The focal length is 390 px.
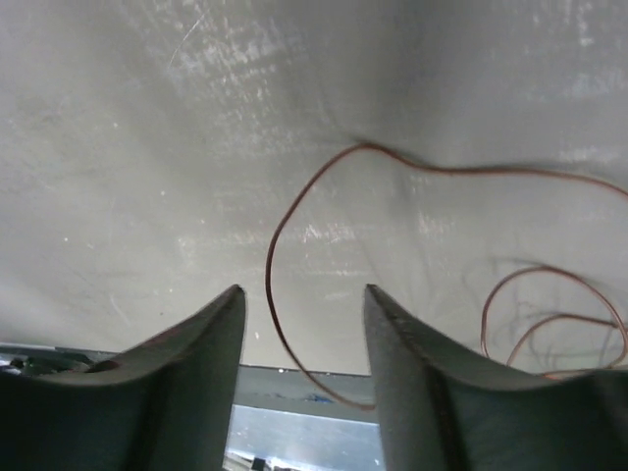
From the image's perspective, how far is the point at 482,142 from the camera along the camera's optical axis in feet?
0.410

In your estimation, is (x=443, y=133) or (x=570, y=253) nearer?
(x=443, y=133)

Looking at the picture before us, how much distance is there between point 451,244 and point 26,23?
0.584ft

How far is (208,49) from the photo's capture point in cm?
12.1

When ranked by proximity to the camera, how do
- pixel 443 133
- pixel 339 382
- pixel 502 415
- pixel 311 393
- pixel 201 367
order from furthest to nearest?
1. pixel 311 393
2. pixel 339 382
3. pixel 443 133
4. pixel 201 367
5. pixel 502 415

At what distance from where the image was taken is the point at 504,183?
5.34 inches

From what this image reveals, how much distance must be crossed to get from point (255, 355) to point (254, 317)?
8.0 centimetres

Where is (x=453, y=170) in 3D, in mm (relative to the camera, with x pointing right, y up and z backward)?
(50, 24, -136)

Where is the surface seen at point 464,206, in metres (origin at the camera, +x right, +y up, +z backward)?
(0.058, 0.012, -0.148)

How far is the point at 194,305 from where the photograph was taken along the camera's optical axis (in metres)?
0.283

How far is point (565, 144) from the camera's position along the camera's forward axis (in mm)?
119

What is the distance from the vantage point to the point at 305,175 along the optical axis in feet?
0.505

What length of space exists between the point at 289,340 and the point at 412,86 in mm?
223

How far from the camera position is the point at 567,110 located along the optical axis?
0.110 metres

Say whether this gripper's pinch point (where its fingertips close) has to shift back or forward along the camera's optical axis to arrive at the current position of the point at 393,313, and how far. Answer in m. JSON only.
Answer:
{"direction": "back", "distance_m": 0.038}

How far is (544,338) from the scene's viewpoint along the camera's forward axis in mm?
210

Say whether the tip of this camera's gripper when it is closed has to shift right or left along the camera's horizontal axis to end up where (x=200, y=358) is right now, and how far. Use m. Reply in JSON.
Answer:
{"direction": "left", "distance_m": 0.021}

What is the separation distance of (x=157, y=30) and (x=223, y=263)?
13.1 cm

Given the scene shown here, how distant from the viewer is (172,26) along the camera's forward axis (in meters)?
0.117

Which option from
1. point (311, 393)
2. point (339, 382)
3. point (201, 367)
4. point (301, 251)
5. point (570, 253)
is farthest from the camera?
point (311, 393)

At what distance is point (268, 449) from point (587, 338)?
641 mm

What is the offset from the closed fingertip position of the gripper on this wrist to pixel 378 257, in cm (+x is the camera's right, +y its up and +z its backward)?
(3.5, 1.1, -3.7)

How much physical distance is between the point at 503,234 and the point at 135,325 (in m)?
0.317

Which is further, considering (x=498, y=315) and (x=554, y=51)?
(x=498, y=315)

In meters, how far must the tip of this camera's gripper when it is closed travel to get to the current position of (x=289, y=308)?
0.105

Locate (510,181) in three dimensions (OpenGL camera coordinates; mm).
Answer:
(69, 20, -134)
